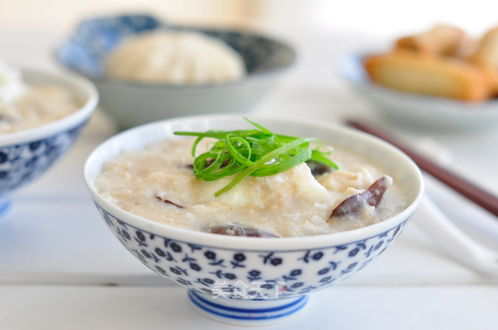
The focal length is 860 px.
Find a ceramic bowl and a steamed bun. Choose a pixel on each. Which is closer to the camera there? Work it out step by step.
Ceramic bowl: at (253, 259), depth: about 27.5 cm
Steamed bun: at (175, 59), depth: about 48.0 cm
Comparison: 27.5 < 48.0
Answer: ceramic bowl
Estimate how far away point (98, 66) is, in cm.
51.8
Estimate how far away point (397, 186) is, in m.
0.332
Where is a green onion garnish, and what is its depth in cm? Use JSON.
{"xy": [251, 153], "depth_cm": 31.8}
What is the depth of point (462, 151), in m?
0.496
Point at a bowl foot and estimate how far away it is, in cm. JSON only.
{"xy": [246, 309], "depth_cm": 31.1}
